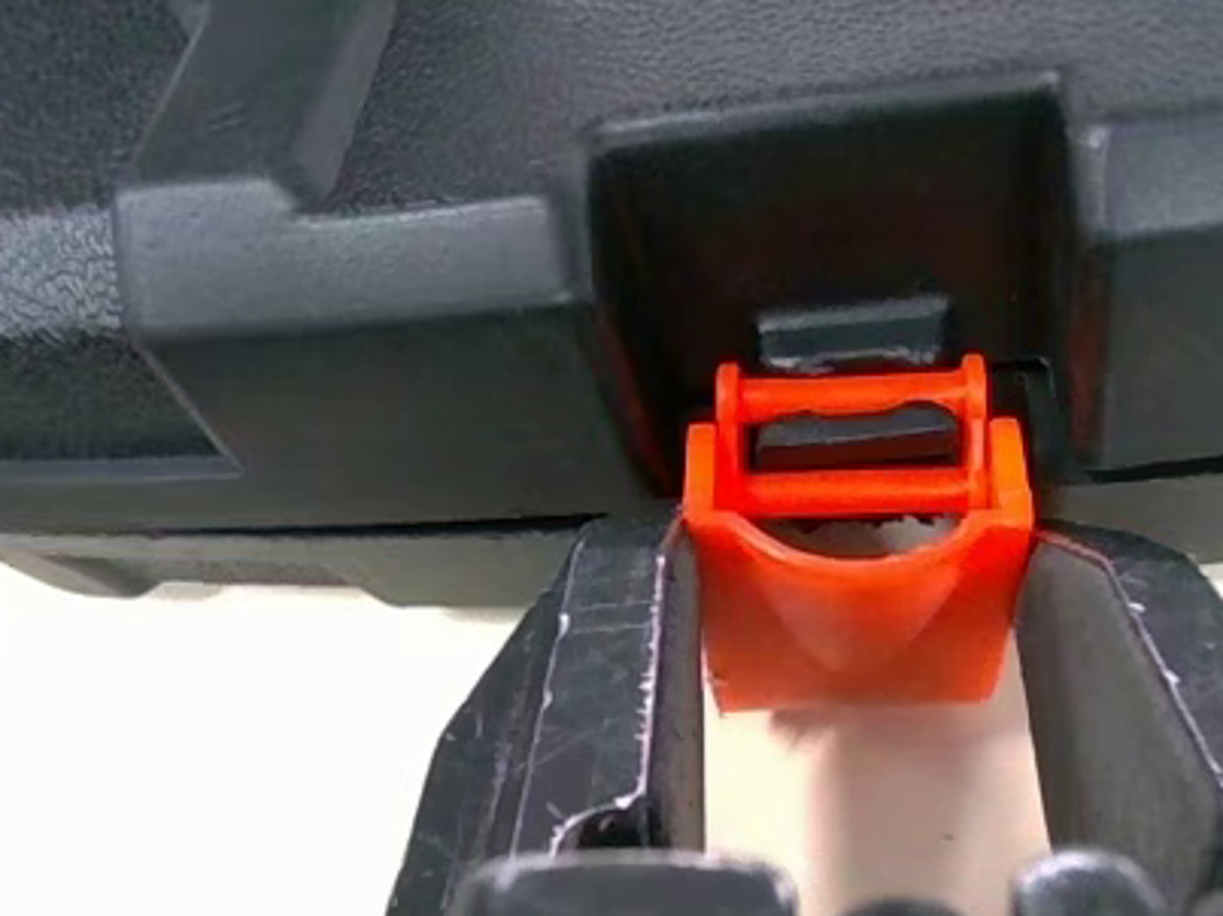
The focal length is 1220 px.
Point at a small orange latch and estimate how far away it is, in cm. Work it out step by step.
Position in the image: (902, 626)
Endpoints: (693, 538), (1033, 529)
Size in the image = √((1033 − 693)² + (538 − 529)²) = 340 px
Real size ≈ 2.7 cm
Distance from the camera = focal length × real size / size in the image = 1220 × 2.7 / 340 = 9.7 cm
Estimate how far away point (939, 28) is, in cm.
8.9
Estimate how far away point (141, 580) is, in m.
0.146
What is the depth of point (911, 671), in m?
0.113
